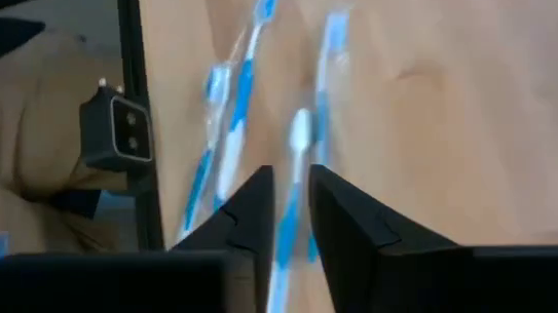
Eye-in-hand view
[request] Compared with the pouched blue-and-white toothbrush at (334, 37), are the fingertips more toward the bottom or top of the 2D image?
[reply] The fingertips are nearer the bottom of the 2D image than the pouched blue-and-white toothbrush at (334, 37).
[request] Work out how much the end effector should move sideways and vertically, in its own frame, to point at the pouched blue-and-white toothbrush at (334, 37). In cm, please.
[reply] In the tool frame, pointing the fingers straight at the pouched blue-and-white toothbrush at (334, 37) calls for a shift of 4.3 centimetres right and 2.7 centimetres up.
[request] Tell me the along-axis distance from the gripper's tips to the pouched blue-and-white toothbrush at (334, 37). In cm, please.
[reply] 17.5 centimetres along the approach axis.
